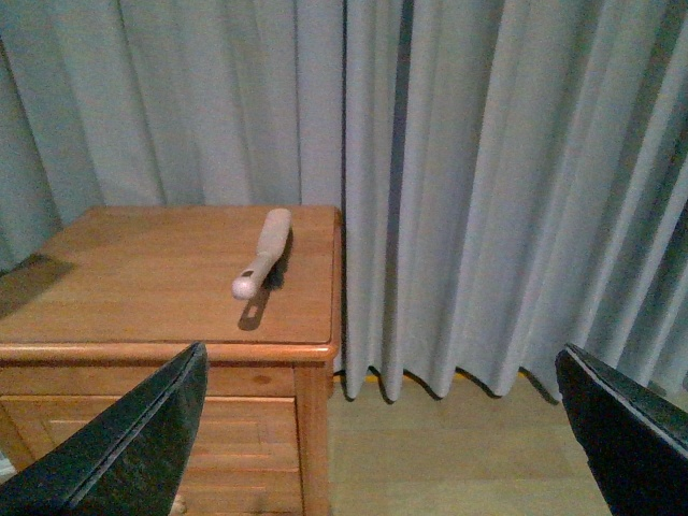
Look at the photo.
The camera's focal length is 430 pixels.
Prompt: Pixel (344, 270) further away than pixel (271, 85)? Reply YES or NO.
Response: YES

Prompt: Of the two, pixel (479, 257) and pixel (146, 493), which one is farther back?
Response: Pixel (479, 257) is further away.

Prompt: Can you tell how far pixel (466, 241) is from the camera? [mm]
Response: 825 mm.

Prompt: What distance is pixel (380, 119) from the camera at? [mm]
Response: It's roughly 734 mm from the lens.

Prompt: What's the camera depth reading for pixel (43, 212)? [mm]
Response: Looks like 820 mm.

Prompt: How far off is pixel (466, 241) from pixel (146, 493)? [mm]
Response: Somewhere around 801 mm.

